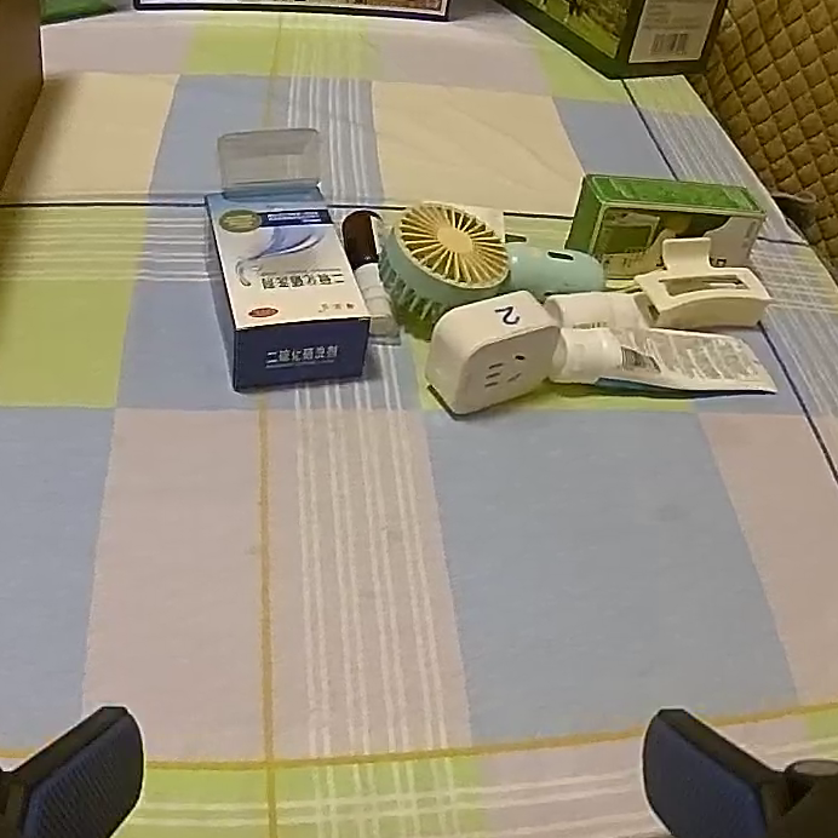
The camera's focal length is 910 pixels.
(1) To nest the white plug adapter onto the white hair clip, which horizontal direction must the white plug adapter move as the camera sees it: right or left? Answer in JSON.
Solution: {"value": "right"}
(2) Which vertical edge of the frame is not the closest one to the blue-white carton at (291, 302), right or left? Answer in JSON.
Solution: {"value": "right"}
(3) Splitting the image down the middle, would the right piece hold more or less of the white tube than the left piece? Answer in JSON.
Solution: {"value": "more"}
(4) Does the white hair clip sit sideways between the white plug adapter and the image's left edge? Answer in JSON.
Solution: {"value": "no"}
